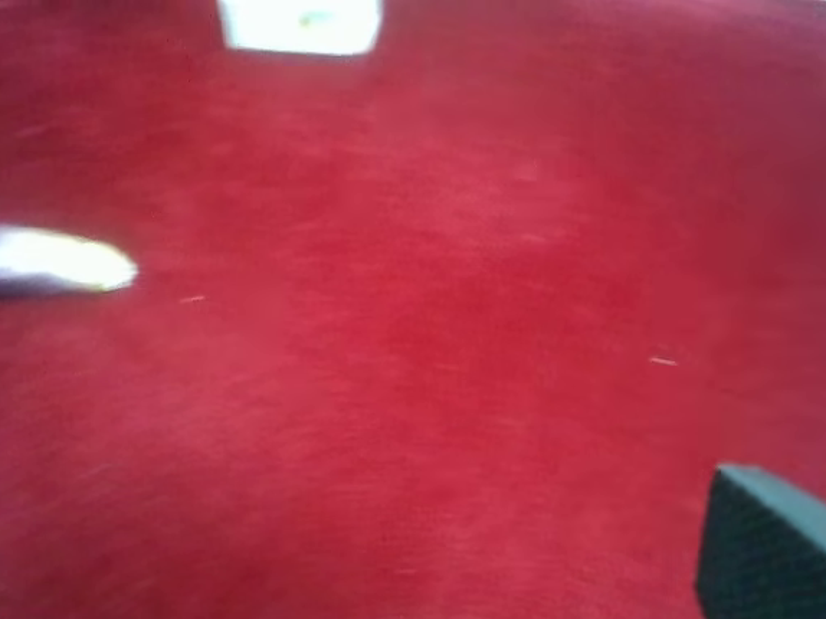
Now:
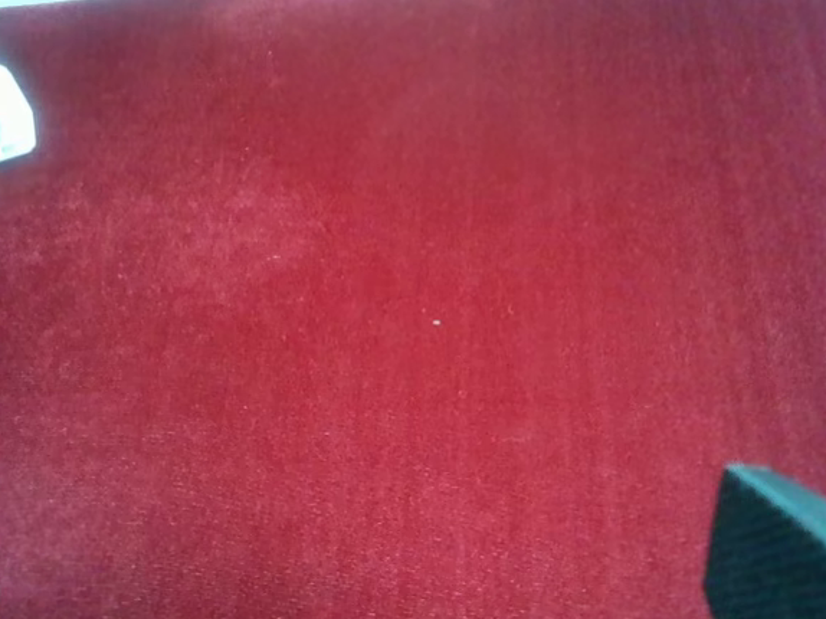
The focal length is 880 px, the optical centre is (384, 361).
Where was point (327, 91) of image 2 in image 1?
[651, 96]
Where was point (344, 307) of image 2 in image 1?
[579, 311]
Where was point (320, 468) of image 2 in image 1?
[493, 452]
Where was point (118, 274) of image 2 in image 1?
[385, 197]
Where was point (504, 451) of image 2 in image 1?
[681, 517]
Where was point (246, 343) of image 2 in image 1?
[473, 307]
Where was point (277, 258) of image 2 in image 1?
[535, 239]
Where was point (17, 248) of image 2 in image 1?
[309, 139]
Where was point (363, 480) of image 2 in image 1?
[529, 481]
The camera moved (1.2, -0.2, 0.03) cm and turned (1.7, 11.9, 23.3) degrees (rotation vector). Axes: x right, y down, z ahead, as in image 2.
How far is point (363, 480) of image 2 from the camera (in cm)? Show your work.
Match in image 1: (529, 481)
Lens distortion: small
With the camera's turn undone = (529, 481) rotated by (-1.7, -11.9, -23.3) degrees = (390, 475)
Parallax in x = 390 − 363 = 27 px
Pixels from centre = 390 − 384 = 6 px
Depth = (focal length × move right − pixels from centre × move ahead) / parallax = (880 × 1.2 − 6 × 0.03) / 27 = (1056 − 0.18) / 27 = 1055.82 / 27 = 39.1 cm
